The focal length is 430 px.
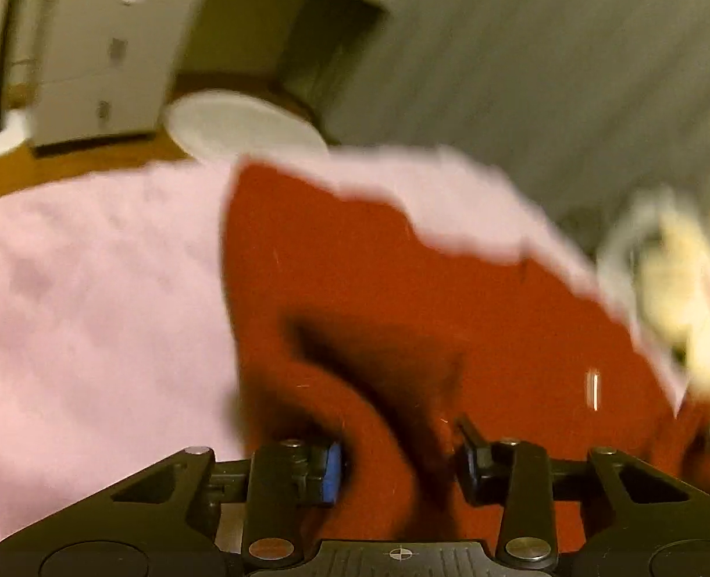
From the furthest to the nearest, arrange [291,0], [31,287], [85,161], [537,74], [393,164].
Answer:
[291,0] → [537,74] → [85,161] → [393,164] → [31,287]

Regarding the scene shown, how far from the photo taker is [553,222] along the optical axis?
123.8 cm

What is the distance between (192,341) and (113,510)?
16.3cm

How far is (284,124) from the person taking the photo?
1.596 meters

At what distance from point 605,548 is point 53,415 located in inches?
8.04

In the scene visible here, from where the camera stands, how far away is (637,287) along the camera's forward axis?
0.960m

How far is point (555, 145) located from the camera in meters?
1.179

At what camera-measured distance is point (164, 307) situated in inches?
8.89

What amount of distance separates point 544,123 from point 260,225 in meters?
1.210

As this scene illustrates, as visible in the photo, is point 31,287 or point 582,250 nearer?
point 31,287

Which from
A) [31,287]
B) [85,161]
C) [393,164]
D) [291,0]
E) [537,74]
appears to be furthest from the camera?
[291,0]

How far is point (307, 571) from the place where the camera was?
5.4 cm

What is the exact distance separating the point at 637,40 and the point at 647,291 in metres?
0.763

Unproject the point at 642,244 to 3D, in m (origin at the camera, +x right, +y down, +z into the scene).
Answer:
(0.803, -0.138, 1.027)

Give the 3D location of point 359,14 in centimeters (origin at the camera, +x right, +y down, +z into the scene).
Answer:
(-1.0, -109.4, 149.1)

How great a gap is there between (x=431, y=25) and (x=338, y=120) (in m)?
0.538

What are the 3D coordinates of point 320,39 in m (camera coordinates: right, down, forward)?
(-0.171, -1.056, 1.630)

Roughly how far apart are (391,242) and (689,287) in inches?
35.82

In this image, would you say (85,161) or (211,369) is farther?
(85,161)

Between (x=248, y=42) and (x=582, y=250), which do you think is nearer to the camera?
(x=582, y=250)

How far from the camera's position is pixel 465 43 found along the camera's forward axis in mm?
1270

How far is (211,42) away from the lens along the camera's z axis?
1.448 m

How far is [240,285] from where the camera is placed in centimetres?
24.8
